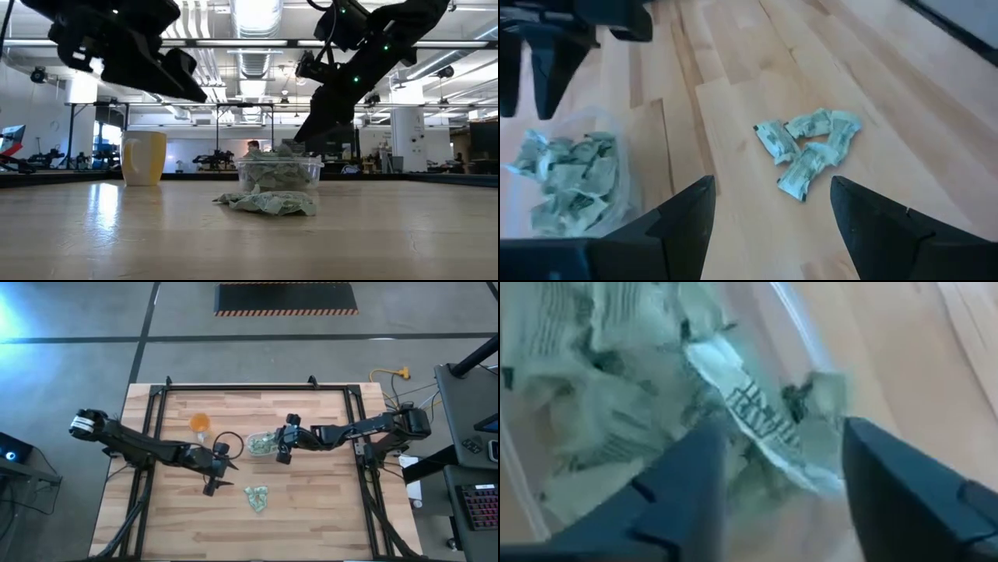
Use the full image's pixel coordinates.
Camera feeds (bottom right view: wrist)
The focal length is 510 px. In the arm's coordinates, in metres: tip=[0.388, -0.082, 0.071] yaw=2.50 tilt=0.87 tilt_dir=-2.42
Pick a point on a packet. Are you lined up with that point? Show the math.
Packet: pixel (767, 411)
Where the gripper would land, going straight down: (751, 491)
Error right in the image ≈ 0.002 m
Error up in the image ≈ 0.020 m
Image right, in the arm's axes = (cos(yaw), sin(yaw)) = (cos(2.50), sin(2.50)) = (-0.801, 0.598)
Image up, in the arm's axes = (-sin(yaw), cos(yaw)) = (-0.598, -0.801)
Move = error right · image right + error up · image up = 0.002 · (-0.801, 0.598) + 0.020 · (-0.598, -0.801) = (-0.014, -0.015) m
Goal = tip + move = (0.388, -0.082) + (-0.014, -0.015) = (0.374, -0.097) m
Distance to move = √((-0.014)² + (-0.015)²) = 0.021 m
Lined up (within 0.02 m)? 0.021 ≥ 0.02, so no
